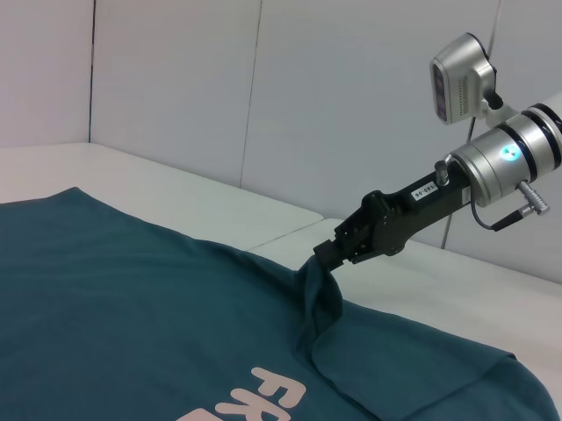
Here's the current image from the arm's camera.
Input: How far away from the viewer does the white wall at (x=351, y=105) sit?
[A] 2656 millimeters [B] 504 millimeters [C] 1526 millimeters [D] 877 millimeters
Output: D
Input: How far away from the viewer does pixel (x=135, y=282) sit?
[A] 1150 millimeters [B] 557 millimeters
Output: B
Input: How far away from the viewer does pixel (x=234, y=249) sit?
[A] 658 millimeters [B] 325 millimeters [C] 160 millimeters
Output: A
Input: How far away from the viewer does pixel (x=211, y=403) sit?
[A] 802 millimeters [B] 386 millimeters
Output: B
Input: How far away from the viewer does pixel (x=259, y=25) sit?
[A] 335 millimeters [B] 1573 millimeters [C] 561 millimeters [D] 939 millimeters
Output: D
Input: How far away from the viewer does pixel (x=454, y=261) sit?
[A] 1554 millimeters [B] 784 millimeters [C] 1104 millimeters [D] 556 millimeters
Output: B
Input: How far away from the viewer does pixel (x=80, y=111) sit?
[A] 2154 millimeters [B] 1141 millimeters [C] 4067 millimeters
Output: B
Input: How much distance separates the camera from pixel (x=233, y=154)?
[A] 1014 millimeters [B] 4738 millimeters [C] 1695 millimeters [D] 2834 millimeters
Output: A
